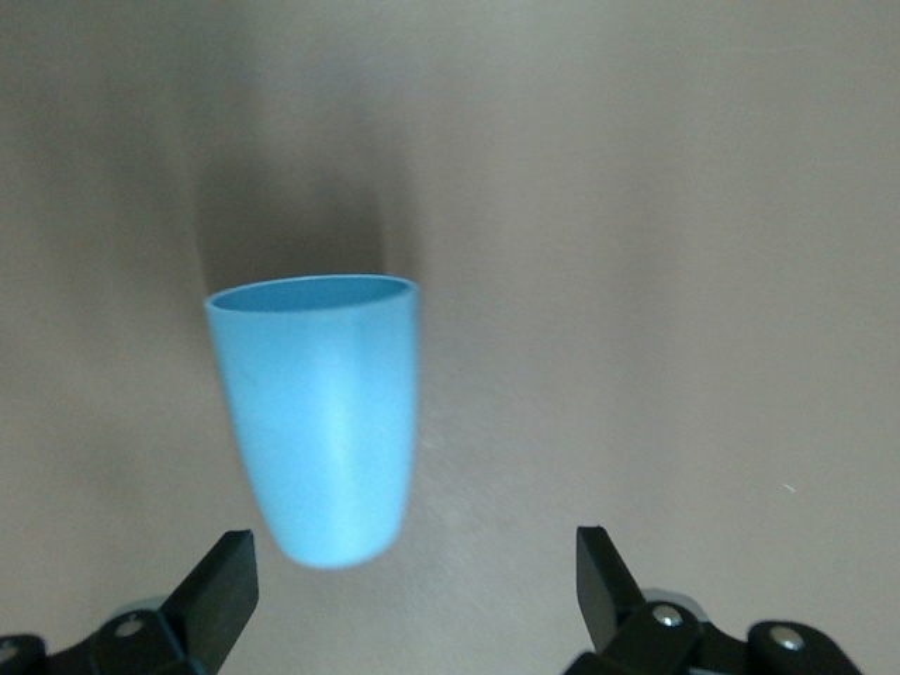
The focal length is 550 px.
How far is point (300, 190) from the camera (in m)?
0.233
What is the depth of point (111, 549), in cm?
24.1
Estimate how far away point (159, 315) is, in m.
0.231
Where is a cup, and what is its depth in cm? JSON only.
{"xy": [317, 352], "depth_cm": 17.0}
